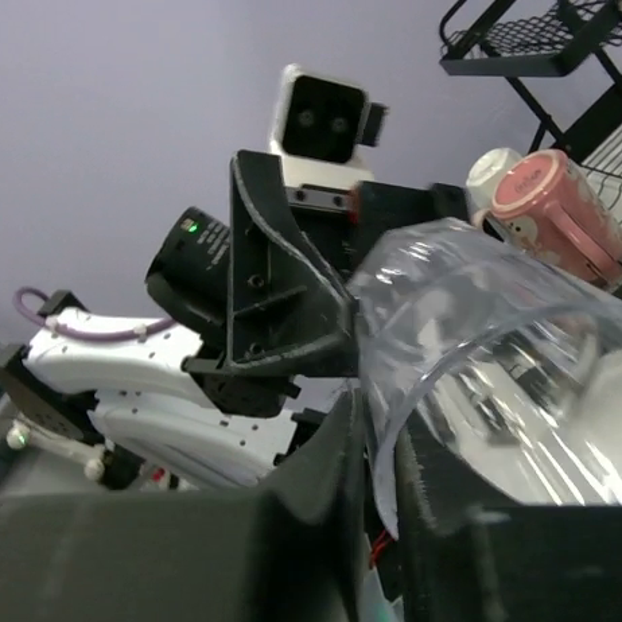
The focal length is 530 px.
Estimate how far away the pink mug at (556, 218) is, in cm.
51.6
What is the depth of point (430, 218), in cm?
27.8
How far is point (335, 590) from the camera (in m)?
0.053
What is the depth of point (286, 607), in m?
0.040
